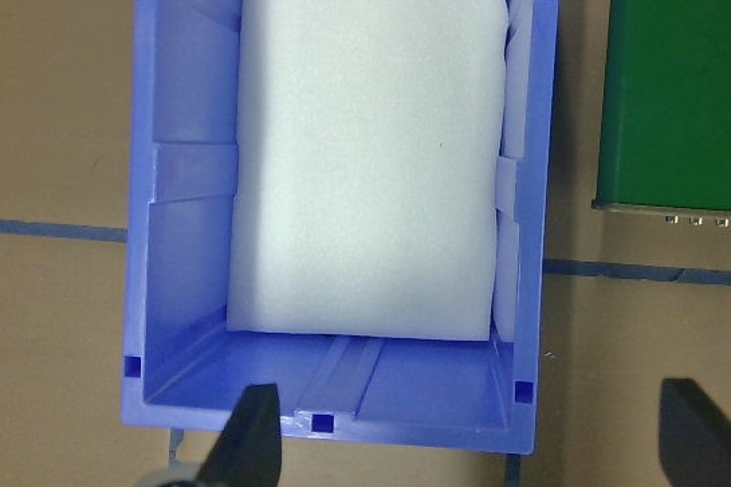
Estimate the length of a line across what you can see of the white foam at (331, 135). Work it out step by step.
Physical size ~ 16.4 cm
Edge pixels: (238, 131), (498, 143)
Size in pixels = sqrt((498 - 238)**2 + (143 - 131)**2) = 260 px
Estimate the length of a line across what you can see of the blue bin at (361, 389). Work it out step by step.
Physical size ~ 19.5 cm
Edge pixels: (133, 132), (547, 153)
Size in pixels = sqrt((547 - 133)**2 + (153 - 132)**2) = 415 px
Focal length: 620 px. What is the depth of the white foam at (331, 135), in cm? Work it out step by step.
Depth = focal length * physical size / size in pixels = 620 * 16.4 / 260 = 39.1 cm
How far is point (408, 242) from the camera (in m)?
0.39
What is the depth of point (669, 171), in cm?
34.5
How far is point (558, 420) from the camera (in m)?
0.42
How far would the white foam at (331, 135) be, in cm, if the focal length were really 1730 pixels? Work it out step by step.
Depth = focal length * physical size / size in pixels = 1730 * 16.4 / 260 = 109.1 cm
